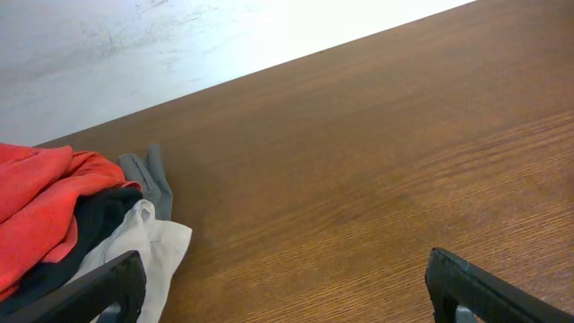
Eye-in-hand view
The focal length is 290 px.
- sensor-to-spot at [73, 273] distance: 8.1 inches
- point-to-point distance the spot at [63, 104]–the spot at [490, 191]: 27.3 inches
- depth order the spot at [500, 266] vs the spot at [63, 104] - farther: The spot at [63, 104]
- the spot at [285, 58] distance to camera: 23.7 inches
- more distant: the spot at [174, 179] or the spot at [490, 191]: The spot at [174, 179]
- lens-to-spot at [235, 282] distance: 10.3 inches
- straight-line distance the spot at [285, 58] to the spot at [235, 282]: 18.6 inches
